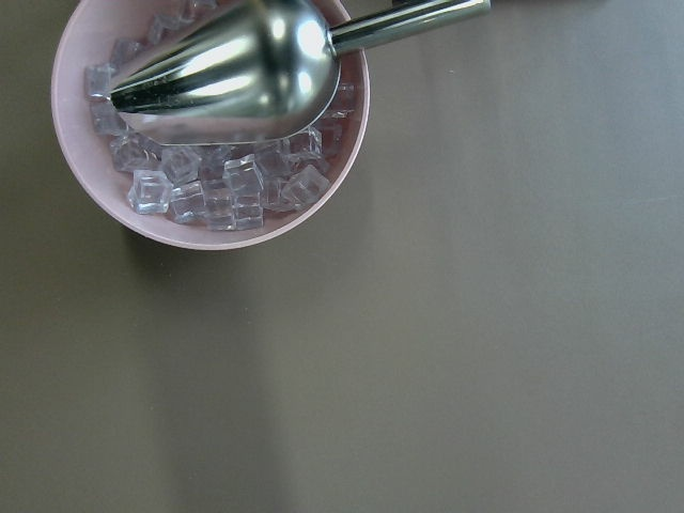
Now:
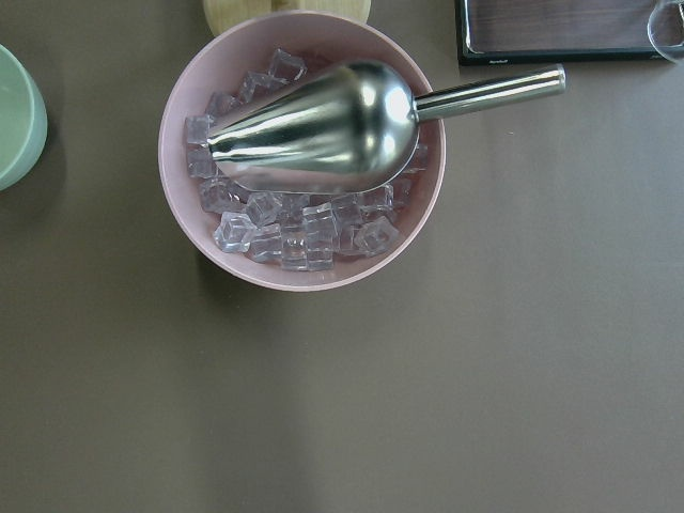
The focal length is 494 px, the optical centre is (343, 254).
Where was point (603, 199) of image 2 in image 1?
[551, 137]
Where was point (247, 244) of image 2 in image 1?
[166, 204]
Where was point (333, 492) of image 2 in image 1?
[285, 459]
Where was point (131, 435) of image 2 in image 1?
[67, 417]
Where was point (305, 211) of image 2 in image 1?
[227, 164]
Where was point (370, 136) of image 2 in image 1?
[283, 74]
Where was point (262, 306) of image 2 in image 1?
[196, 272]
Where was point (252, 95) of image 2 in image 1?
[159, 40]
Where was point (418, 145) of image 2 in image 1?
[342, 84]
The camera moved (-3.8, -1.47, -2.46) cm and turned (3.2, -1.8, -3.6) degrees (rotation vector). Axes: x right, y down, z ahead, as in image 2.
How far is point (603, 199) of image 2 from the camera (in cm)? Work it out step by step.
Match in image 1: (551, 137)
Lens distortion: small
Corrected for the turn = (551, 137) rotated by (-3.2, 1.8, 3.6) degrees = (573, 178)
Disparity in x = 573 - 603 = -30 px
Pixels from centre = 573 - 343 = 230 px
Depth = (focal length × move right - pixels from centre × move ahead) / disparity = (494 × (-3.8) - 230 × (-2.46)) / (-30) = (-1877.2 - (-565.8)) / (-30) = -1311.4 / (-30) = 43.7 cm
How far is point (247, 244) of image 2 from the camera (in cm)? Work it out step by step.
Match in image 1: (166, 204)
Lens distortion: small
Corrected for the turn = (166, 204) rotated by (-3.2, 1.8, 3.6) degrees = (187, 222)
Disparity in x = 187 - 247 = -60 px
Pixels from centre = 187 - 343 = -156 px
Depth = (focal length × move right - pixels from centre × move ahead) / disparity = (494 × (-3.8) - (-156) × (-2.46)) / (-60) = (-1877.2 - 383.76) / (-60) = -2260.96 / (-60) = 37.7 cm
